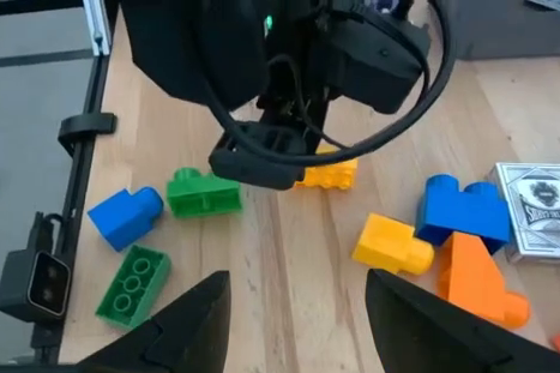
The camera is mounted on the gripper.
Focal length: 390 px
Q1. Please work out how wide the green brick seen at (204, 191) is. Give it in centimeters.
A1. I'd say 4 centimeters.

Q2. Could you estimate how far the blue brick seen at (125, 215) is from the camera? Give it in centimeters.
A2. 32 centimeters from the camera.

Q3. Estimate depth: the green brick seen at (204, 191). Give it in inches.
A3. Approximately 13 inches.

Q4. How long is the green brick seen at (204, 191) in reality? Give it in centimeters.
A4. Around 6 centimeters long.

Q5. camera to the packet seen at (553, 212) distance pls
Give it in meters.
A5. 0.32 meters or so.

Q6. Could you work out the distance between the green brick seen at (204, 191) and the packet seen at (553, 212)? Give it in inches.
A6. approx 11 inches

